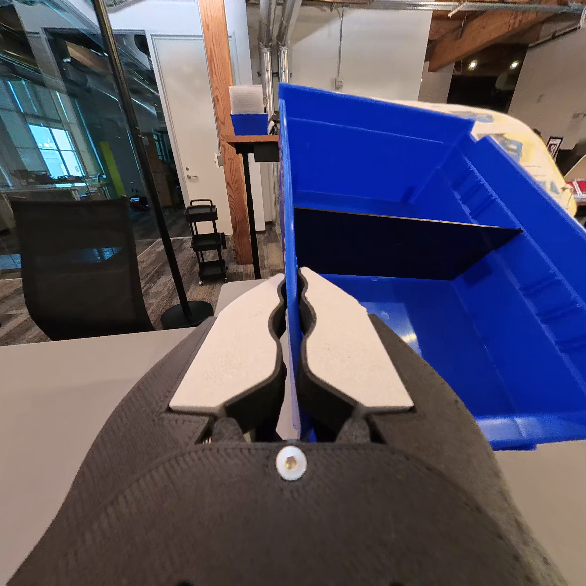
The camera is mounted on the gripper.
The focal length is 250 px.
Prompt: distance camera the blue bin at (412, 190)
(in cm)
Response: The camera is 31.1 centimeters from the blue bin at (412, 190).

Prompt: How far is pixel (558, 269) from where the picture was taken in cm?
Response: About 17.7 centimeters.

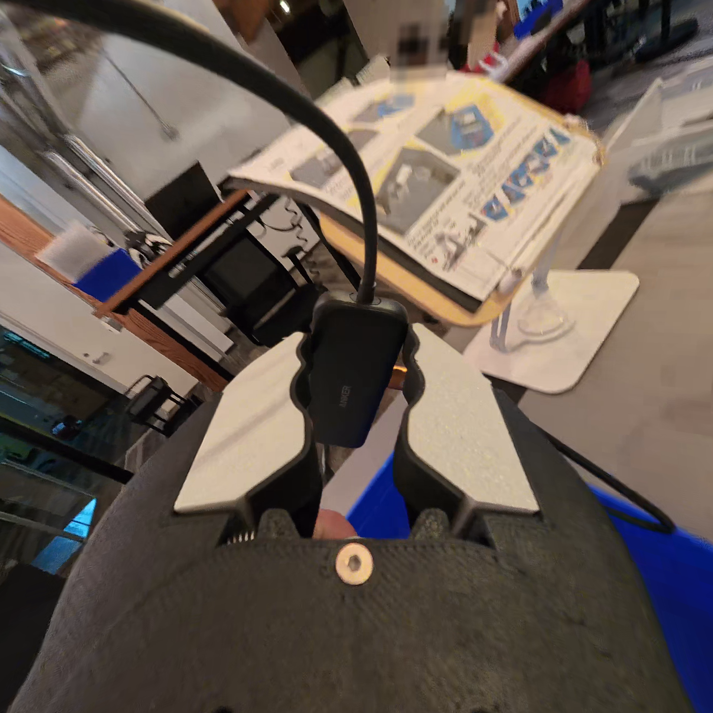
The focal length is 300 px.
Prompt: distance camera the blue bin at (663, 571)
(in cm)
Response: The camera is 22.0 centimeters from the blue bin at (663, 571).

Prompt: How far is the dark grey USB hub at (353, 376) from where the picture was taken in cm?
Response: About 13.8 centimeters.

